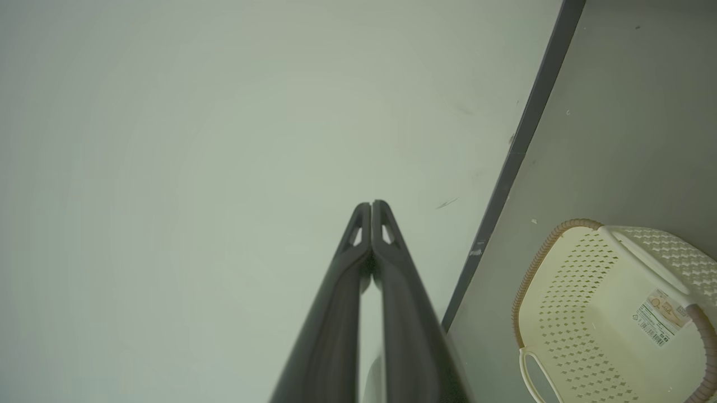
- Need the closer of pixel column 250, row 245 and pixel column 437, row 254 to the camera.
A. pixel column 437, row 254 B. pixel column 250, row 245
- B
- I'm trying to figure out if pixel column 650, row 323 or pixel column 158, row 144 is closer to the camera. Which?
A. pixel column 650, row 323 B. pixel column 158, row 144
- A
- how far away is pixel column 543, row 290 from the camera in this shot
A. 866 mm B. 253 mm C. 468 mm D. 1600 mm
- C
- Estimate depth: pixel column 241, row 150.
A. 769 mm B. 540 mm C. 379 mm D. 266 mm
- B
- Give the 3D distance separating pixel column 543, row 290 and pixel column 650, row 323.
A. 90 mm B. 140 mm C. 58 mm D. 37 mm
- B
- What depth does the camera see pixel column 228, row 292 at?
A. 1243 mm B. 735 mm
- B
